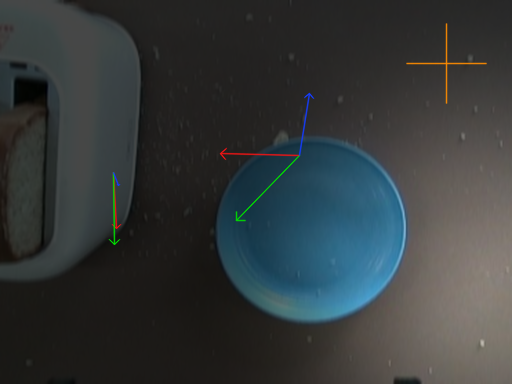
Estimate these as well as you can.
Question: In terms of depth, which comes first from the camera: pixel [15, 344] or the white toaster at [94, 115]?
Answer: Between pixel [15, 344] and the white toaster at [94, 115], the one that comes first in depth is the white toaster at [94, 115].

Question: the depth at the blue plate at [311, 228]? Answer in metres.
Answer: The range from the camera to the blue plate at [311, 228] is 0.570 m.

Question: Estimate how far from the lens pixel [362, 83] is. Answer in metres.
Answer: Pixel [362, 83] sits 0.546 m from the camera.

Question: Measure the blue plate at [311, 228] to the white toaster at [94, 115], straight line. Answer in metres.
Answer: The direct distance between the blue plate at [311, 228] and the white toaster at [94, 115] works out to 0.259 m.

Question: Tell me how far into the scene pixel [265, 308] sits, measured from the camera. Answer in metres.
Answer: From where the picture was taken, pixel [265, 308] is about 0.566 m away.

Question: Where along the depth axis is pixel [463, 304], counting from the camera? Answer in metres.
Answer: The camera is separated from pixel [463, 304] by 0.589 m.

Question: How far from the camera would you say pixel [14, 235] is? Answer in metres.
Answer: The scene depth at pixel [14, 235] is 0.364 m.

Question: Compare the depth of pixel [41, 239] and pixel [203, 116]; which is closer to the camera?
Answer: Of pixel [41, 239] and pixel [203, 116], the lower depth value goes to pixel [41, 239].

